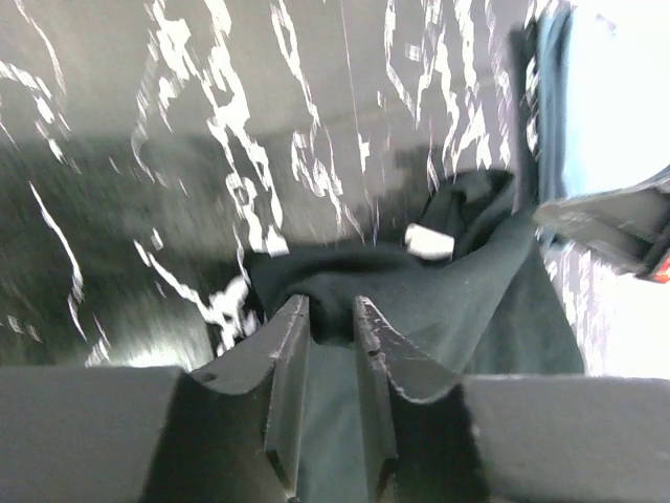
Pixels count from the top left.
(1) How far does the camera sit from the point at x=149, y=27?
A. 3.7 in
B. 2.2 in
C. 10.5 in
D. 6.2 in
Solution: D
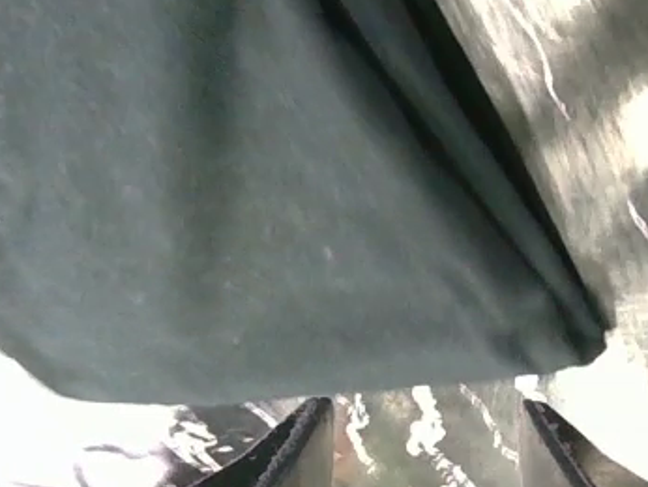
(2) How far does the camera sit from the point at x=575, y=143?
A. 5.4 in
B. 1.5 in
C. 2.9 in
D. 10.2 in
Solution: A
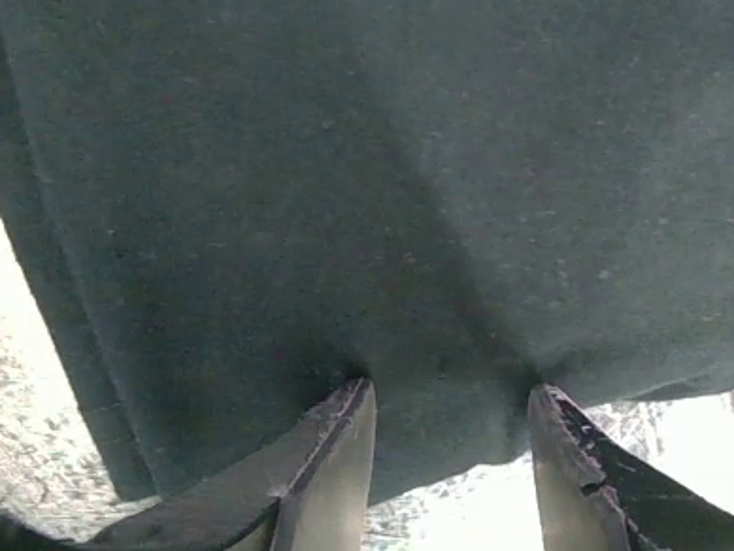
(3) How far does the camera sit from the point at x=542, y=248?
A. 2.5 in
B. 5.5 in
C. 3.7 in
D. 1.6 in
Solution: B
